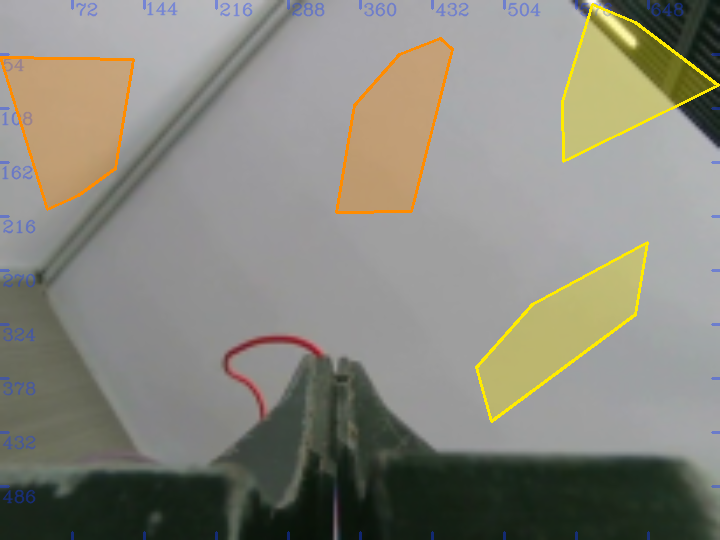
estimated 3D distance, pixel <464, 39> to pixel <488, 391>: 0.489 metres.
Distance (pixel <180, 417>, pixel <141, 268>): 0.267 metres.
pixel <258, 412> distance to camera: 0.918 metres.
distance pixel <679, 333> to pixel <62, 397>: 0.893 metres.
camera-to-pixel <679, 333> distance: 0.717 metres.
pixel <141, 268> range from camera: 1.005 metres.
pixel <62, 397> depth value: 0.899 metres.
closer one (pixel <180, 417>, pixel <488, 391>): Pixel <488, 391>.
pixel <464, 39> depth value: 0.828 metres.
